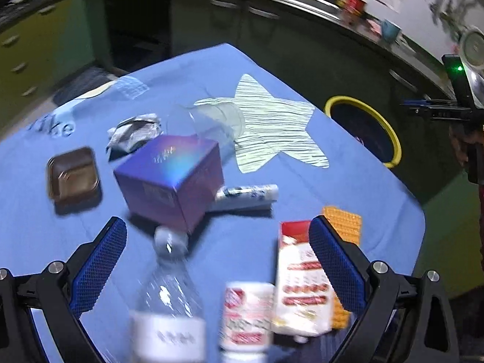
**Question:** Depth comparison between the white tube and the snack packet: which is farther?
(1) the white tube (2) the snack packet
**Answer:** 1

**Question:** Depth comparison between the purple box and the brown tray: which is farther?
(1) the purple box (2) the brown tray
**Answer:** 2

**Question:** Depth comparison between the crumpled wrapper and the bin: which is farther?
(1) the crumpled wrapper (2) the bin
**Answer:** 2

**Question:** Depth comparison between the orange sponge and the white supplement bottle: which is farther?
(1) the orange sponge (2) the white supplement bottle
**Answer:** 1

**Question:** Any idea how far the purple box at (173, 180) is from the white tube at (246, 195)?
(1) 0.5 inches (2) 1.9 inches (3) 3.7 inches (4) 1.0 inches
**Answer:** 3

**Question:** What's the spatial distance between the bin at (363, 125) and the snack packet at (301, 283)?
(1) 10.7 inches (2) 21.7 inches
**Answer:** 2

